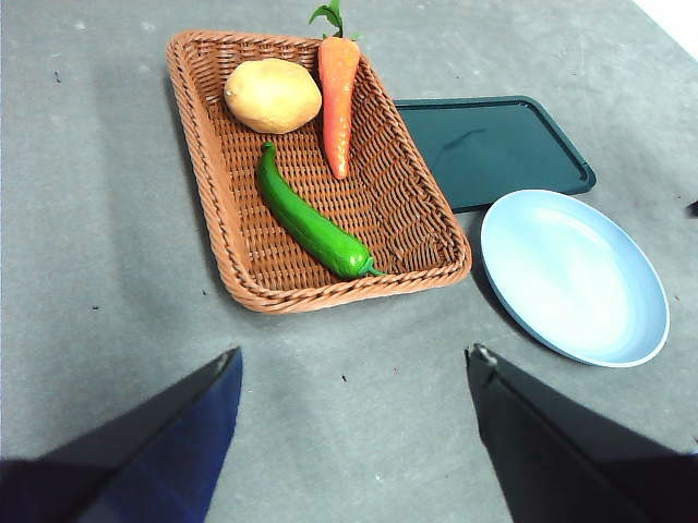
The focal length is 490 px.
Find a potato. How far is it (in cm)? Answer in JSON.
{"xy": [274, 95], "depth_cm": 42.2}
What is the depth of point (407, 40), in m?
0.664
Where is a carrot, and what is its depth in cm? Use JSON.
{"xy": [336, 104], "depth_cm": 45.7}
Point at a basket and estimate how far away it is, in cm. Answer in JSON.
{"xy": [218, 207], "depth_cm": 34.3}
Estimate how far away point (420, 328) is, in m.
0.409
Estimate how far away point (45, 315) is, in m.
0.327
